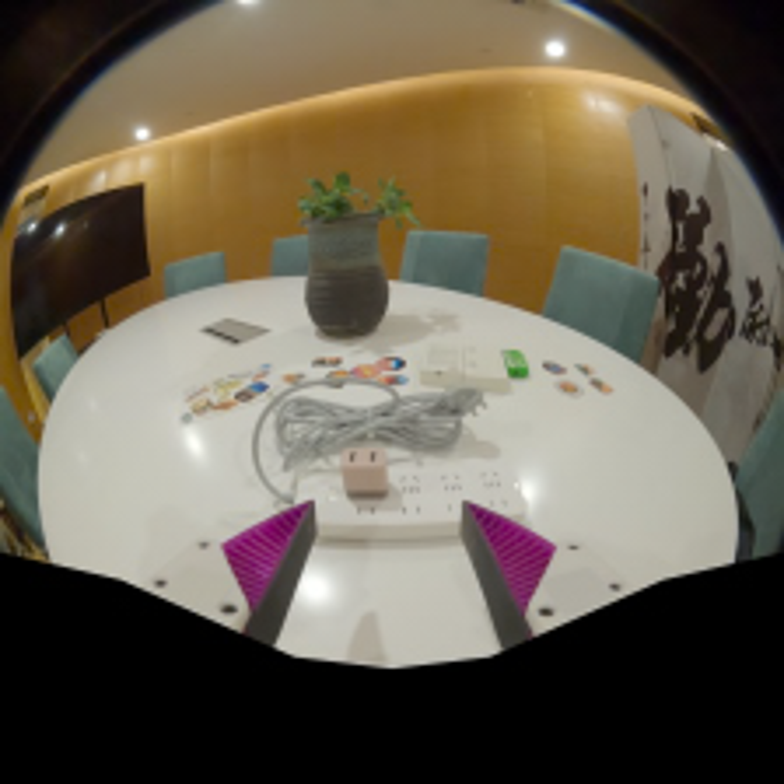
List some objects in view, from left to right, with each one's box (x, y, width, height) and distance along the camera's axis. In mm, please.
- teal chair: [164, 252, 64, 46], 1640 mm
- gray notebook: [203, 318, 67, 25], 806 mm
- gray coiled cable: [252, 378, 231, 126], 358 mm
- teal chair: [270, 234, 38, 42], 1660 mm
- green potted plant: [298, 172, 122, 164], 617 mm
- white power strip: [298, 462, 227, 77], 276 mm
- pink power adapter: [340, 448, 48, 49], 264 mm
- teal chair: [399, 231, 91, 63], 1416 mm
- white power strip: [420, 343, 91, 49], 516 mm
- green box: [500, 350, 28, 28], 558 mm
- teal chair: [542, 245, 116, 119], 899 mm
- colorful sticker: [556, 382, 28, 17], 493 mm

